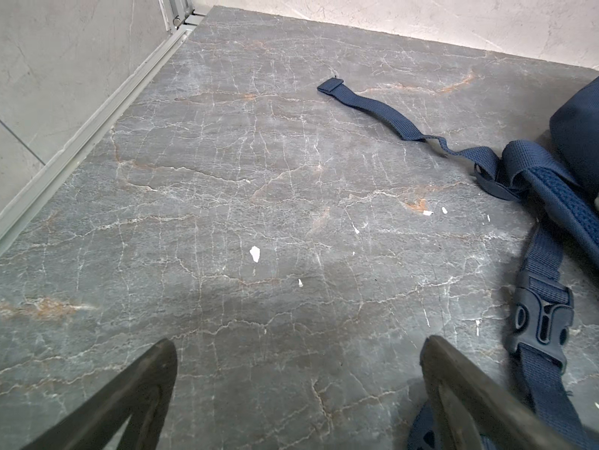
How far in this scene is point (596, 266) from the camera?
0.531ft

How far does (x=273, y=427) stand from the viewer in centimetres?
12.2

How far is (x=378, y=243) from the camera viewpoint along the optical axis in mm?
174

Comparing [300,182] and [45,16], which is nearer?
[300,182]

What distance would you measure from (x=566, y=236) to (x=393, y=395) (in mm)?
172

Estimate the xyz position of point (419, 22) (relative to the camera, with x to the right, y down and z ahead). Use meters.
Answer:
(0.169, -0.267, 0.346)

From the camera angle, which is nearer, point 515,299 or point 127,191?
point 515,299

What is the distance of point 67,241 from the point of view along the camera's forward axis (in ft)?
0.535

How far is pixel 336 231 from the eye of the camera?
177 mm

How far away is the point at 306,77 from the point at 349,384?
266 mm

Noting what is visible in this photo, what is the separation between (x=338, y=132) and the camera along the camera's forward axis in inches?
8.93

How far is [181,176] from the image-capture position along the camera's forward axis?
19.4 centimetres

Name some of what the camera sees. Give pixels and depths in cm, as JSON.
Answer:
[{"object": "strap buckle", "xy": [540, 316], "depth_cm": 14.1}]

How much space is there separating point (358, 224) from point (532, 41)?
1.311 feet

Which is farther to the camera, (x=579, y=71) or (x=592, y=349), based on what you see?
(x=579, y=71)

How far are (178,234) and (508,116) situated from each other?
0.327m

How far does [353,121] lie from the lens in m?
0.237

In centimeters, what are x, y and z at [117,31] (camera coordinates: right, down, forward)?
(-21.3, -21.2, 28.6)
